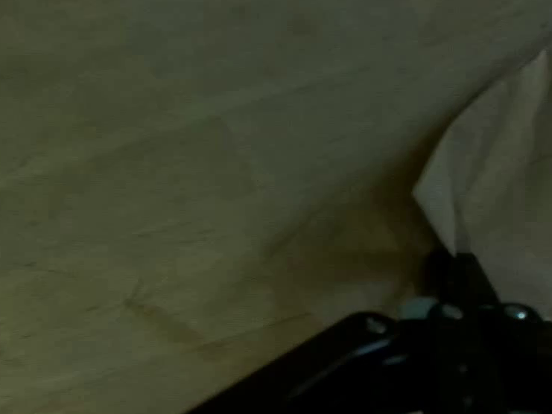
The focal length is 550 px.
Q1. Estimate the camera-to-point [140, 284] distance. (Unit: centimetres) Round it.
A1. 17 cm

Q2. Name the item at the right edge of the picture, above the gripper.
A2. A pale piece of cloth or paper

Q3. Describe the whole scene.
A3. A dimly lit, light wooden surface fills most of the view. A black gripper reaches in from the bottom right, and a pale, folded sheet of cloth or paper is at the right edge. The rest of the surface looks empty.

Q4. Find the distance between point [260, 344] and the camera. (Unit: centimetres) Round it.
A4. 18 cm

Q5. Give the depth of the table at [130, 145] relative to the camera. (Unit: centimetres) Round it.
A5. 15 cm

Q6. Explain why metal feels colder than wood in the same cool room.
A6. Metal conducts heat away from your skin faster than wood does.

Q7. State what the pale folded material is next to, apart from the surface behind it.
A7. The black gripper

